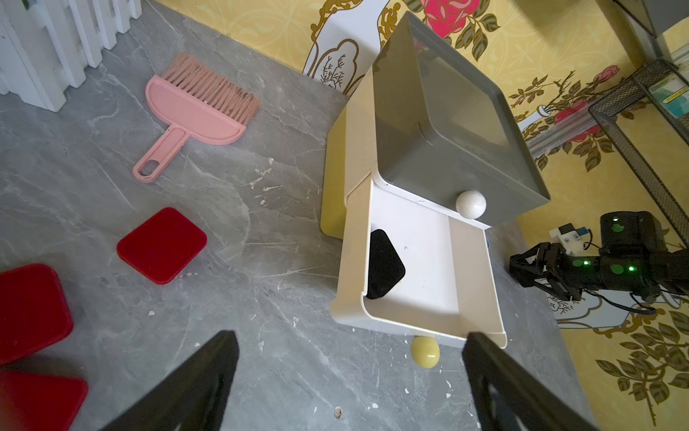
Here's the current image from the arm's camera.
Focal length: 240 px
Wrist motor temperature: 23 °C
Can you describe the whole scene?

A grey marbled surface holds a pink brush, several red rounded-square items and a grey and cream container with its white-lined compartment open. Behind it is yellow floral wallpaper, with a white picket fence in one corner and a black robotic gripper at the right. Two dark, blurry gripper fingers reach in from the bottom edge.

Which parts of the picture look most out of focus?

The dark gripper fingers at the bottom edge are the blurriest.

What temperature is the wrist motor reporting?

23 °C

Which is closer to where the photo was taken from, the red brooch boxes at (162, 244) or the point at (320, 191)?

red brooch boxes at (162, 244)

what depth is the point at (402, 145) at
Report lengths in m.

0.229

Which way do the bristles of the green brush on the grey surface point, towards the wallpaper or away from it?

Towards the wallpaper, but the brush is pink.

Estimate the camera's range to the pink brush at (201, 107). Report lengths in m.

0.332

